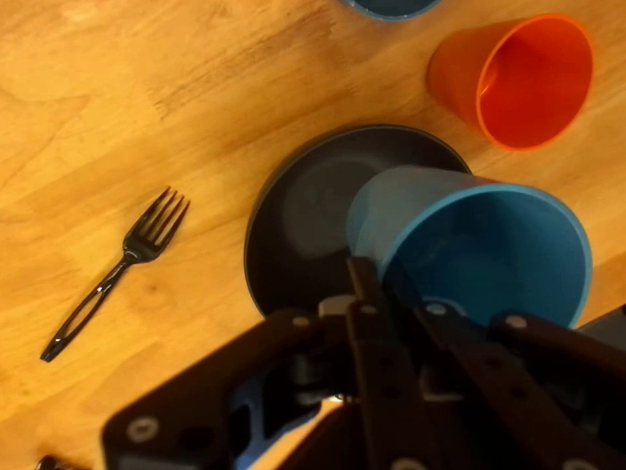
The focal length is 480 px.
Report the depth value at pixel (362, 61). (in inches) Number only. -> 13.5
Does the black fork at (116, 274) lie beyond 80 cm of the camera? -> No.
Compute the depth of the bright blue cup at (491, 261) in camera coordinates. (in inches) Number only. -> 8.7
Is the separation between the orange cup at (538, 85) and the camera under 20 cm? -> No.
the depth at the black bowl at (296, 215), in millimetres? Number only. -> 372
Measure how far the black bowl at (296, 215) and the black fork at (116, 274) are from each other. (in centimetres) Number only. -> 14.5
